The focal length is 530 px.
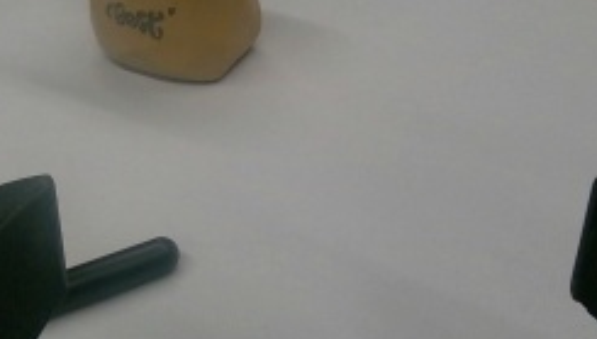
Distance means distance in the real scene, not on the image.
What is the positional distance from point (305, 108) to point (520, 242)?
0.354 ft

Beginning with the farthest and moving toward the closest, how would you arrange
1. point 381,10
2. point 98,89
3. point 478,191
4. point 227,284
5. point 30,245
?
point 381,10 > point 98,89 > point 478,191 > point 227,284 > point 30,245

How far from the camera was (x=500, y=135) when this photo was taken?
23.5 cm

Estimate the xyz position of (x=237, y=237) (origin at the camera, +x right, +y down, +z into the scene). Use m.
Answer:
(-0.021, 0.024, 0.184)

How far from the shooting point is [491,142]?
23.1cm

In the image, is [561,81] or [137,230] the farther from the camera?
[561,81]

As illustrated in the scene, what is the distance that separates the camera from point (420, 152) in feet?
0.73

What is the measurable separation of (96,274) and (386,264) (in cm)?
9.2

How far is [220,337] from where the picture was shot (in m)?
0.15

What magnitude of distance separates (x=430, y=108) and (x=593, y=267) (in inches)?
6.51

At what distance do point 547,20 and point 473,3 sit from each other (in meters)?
0.04

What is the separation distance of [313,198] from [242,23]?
0.337ft

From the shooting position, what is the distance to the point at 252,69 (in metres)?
0.27

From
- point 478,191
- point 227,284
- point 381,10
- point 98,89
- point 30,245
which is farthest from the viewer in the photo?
point 381,10

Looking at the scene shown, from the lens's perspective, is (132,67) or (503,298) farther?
(132,67)

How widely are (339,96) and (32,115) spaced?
0.14 m

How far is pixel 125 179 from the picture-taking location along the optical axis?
0.670 ft

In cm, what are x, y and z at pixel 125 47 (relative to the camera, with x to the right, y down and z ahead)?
(-8.3, -5.8, 25.0)

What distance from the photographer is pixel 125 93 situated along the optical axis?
25.0 centimetres

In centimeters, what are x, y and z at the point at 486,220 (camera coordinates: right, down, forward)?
(6.7, 1.8, 19.4)

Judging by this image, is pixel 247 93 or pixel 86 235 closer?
pixel 86 235

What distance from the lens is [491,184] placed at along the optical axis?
210 millimetres

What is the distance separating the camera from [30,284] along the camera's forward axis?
0.243 ft
